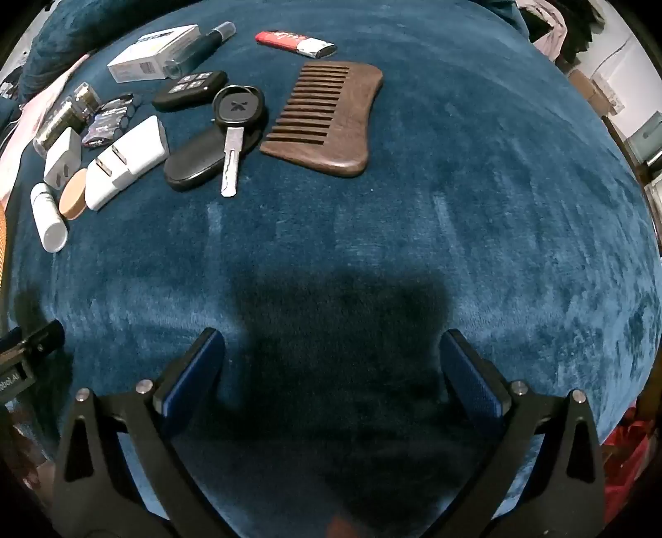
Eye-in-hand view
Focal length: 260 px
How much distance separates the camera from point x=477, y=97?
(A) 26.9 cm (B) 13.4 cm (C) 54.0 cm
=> (B)
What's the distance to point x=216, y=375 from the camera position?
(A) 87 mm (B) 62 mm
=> (A)
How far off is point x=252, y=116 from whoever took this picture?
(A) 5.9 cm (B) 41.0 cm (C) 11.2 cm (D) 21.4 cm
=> (C)
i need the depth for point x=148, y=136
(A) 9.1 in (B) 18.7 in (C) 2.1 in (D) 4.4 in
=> (D)
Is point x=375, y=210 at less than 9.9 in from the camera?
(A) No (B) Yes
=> (B)
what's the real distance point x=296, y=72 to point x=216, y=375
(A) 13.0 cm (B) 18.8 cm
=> (B)
